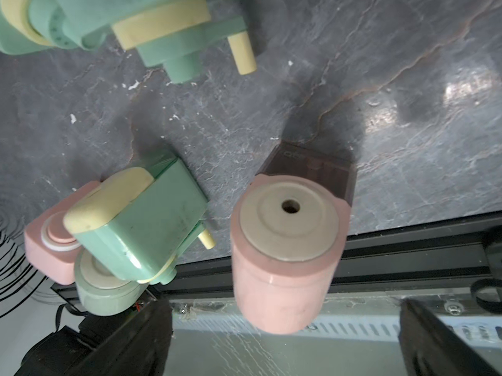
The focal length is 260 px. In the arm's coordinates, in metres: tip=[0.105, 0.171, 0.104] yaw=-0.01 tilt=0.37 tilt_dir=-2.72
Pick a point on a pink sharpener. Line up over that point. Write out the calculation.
Pink sharpener: at (290, 217)
Going straight down, the gripper lands at: (296, 279)
Gap right in the picture ~ -0.009 m
Gap up in the picture ~ 0.011 m
Picture right, in the arm's axes = (cos(yaw), sin(yaw)) = (cos(-0.01), sin(-0.01)) = (1.000, -0.010)
Picture up, in the arm's axes = (-sin(yaw), cos(yaw)) = (0.010, 1.000)
Move = gap right * picture right + gap up * picture up = -0.009 * (1.000, -0.010) + 0.011 * (0.010, 1.000) = (-0.009, 0.011) m
New position = tip + move = (0.105, 0.171) + (-0.009, 0.011) = (0.096, 0.182) m
Distance to move = sqrt((-0.009)**2 + 0.011**2) = 0.014 m
Lined up before the move (within 0.02 m)? 0.014 < 0.02, so yes
